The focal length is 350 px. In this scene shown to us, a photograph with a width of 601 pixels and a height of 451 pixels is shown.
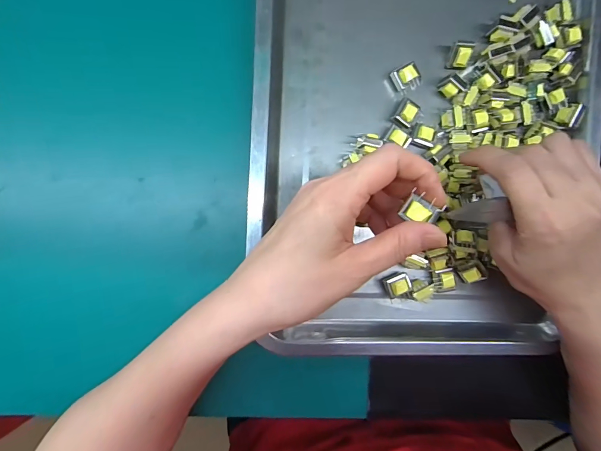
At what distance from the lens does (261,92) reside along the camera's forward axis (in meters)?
0.258

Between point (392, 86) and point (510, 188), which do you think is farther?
point (392, 86)

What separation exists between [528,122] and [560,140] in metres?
0.082

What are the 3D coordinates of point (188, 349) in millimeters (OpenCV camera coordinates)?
(-60, 67, 189)

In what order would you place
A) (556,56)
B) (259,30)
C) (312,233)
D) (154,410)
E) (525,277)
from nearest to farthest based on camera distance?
(312,233)
(154,410)
(525,277)
(259,30)
(556,56)

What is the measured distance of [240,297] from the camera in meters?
0.183

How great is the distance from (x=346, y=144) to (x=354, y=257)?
0.134 metres

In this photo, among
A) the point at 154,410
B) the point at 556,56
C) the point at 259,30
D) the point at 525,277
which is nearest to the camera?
the point at 154,410

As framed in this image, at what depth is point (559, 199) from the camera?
198 mm

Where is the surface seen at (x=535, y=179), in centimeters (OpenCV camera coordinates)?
(14.0, -2.7, 20.3)

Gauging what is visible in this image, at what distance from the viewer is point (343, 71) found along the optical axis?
0.286 meters

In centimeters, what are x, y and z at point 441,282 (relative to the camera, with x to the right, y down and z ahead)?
(11.8, 4.8, 28.5)

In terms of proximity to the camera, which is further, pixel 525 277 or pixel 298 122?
pixel 298 122

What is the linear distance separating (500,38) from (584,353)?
0.826 feet

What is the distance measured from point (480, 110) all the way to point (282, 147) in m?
0.167

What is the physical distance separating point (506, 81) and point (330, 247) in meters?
0.232

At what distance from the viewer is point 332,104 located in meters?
0.284

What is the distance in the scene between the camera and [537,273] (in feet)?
0.730

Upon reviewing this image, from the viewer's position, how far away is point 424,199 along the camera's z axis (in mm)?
195

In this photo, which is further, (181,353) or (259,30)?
(259,30)

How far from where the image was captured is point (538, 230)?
0.662 feet

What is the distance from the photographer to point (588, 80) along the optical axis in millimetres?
286
